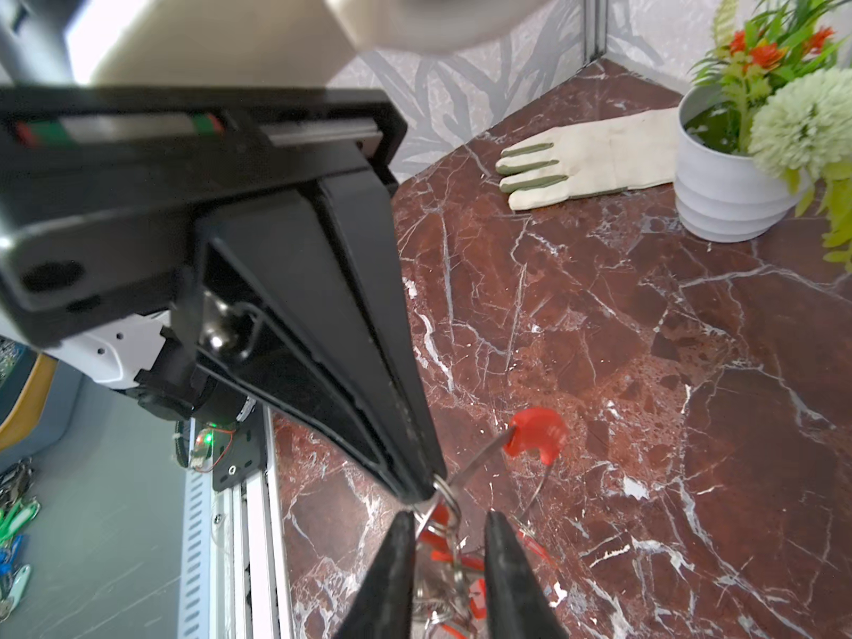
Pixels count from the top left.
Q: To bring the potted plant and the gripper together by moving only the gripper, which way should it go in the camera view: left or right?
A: Right
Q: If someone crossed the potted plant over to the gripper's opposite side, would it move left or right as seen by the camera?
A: Left
